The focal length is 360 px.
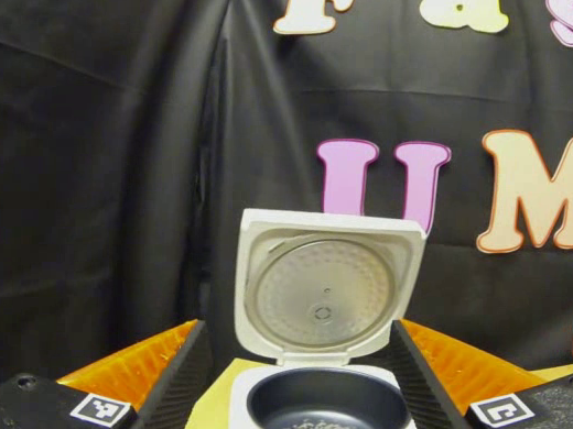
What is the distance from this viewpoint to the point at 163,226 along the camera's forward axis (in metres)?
0.728

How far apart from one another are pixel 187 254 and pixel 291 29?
28.77 inches

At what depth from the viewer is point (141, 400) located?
88 millimetres

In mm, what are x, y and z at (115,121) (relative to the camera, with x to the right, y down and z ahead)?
(-304, -176, 548)

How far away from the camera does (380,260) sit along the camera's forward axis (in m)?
0.430

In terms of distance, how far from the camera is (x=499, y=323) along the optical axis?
69.5cm

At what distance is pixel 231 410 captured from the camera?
368 millimetres

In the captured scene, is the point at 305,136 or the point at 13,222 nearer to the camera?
the point at 13,222

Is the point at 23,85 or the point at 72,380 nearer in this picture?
the point at 72,380

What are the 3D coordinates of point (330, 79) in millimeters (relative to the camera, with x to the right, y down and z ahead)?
(108, -381, 815)

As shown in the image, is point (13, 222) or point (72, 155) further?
point (72, 155)

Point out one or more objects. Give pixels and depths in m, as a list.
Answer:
- dark inner pot (319,408): 0.474 m

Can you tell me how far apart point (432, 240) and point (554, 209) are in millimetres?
301

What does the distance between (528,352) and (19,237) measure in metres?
1.072

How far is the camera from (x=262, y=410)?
0.430 metres

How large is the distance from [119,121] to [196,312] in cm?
56.6

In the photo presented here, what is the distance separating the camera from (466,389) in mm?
88

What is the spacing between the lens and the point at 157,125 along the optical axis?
694 mm
